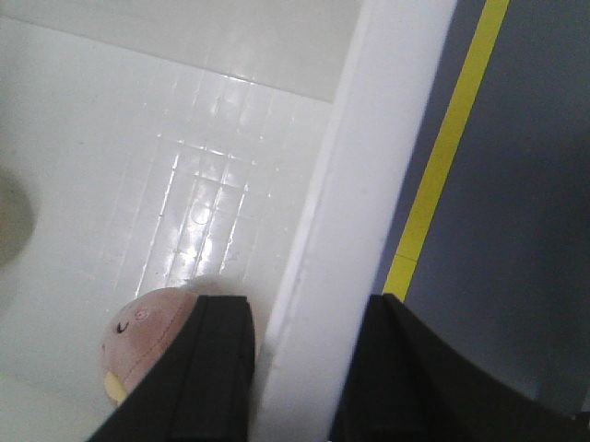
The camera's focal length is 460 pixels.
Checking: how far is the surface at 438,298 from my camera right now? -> About 1.027 m.
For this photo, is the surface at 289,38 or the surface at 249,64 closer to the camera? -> The surface at 289,38.
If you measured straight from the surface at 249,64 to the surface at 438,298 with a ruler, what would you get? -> About 0.872 m.
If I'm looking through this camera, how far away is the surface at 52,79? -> About 0.341 m.
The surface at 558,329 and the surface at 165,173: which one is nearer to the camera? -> The surface at 165,173.
